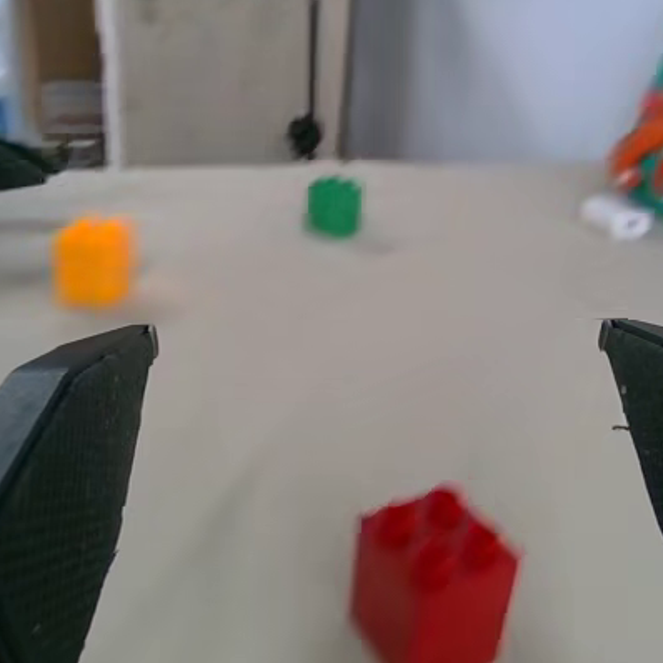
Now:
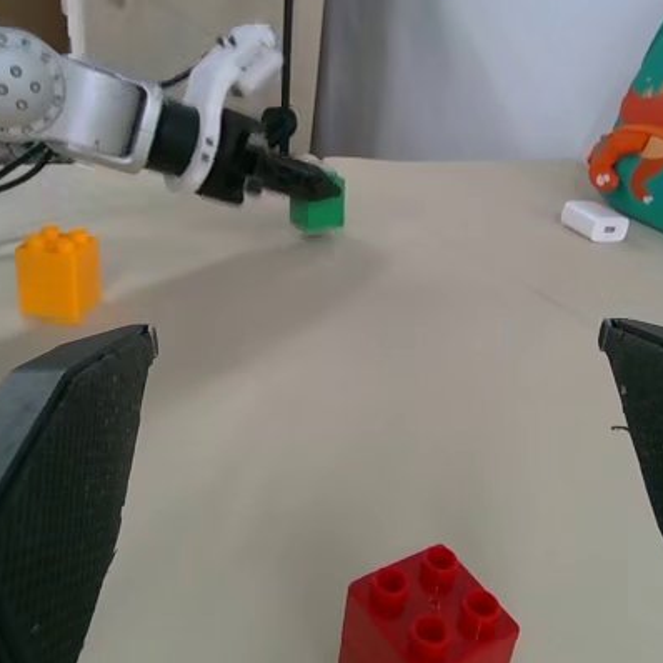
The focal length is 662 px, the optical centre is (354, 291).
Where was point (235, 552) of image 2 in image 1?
[257, 507]
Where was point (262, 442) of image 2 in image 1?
[284, 413]
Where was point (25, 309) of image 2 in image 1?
[63, 295]
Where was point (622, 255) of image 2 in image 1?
[643, 249]
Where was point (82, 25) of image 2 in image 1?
[116, 43]
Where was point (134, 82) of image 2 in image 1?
moved
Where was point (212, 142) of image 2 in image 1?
moved
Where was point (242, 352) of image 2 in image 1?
[266, 335]
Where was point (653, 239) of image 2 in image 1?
out of view
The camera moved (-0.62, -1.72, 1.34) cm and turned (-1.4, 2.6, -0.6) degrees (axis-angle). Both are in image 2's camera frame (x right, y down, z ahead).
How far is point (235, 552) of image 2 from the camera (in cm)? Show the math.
In image 1: (257, 507)
Lens distortion: small
Without the rotation = (257, 507) rotated by (1.4, -2.6, 0.6) degrees = (225, 490)
Shift in y = 490 − 552 = -62 px
Pixels from centre = 490 − 291 = 199 px
Depth = (focal length × move down − pixels from centre × move ahead) ÷ shift = (662 × (-1.72) − 199 × 1.34) ÷ (-62) = (-1138.64 − 266.66) ÷ (-62) = -1405.3 ÷ (-62) = 22.7 cm
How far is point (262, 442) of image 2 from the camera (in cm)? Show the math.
In image 1: (284, 413)
Lens distortion: small
Without the rotation = (284, 413) rotated by (1.4, -2.6, 0.6) degrees = (253, 396)
Shift in y = 396 − 442 = -46 px
Pixels from centre = 396 − 291 = 105 px
Depth = (focal length × move down − pixels from centre × move ahead) ÷ shift = (662 × (-1.72) − 105 × 1.34) ÷ (-46) = (-1138.64 − 140.7) ÷ (-46) = -1279.34 ÷ (-46) = 27.8 cm
